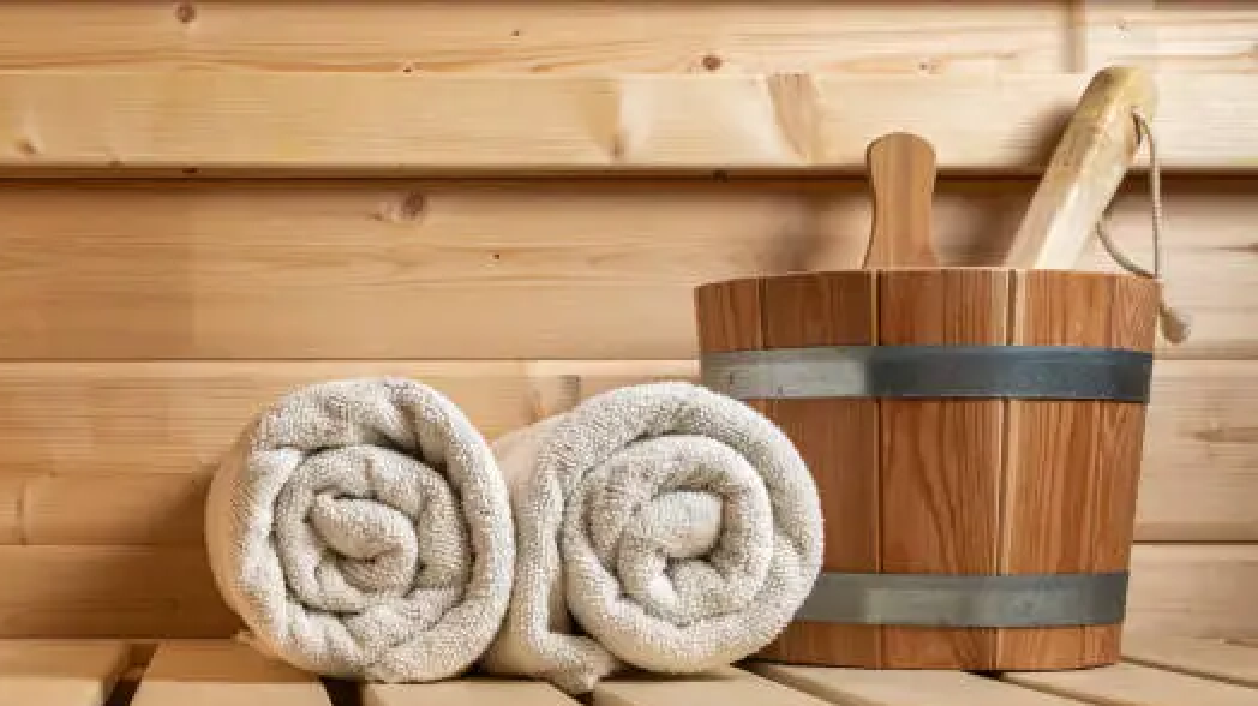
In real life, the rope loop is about 14 cm long.
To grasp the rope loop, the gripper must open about 4 cm.
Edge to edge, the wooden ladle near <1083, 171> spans 4 cm.
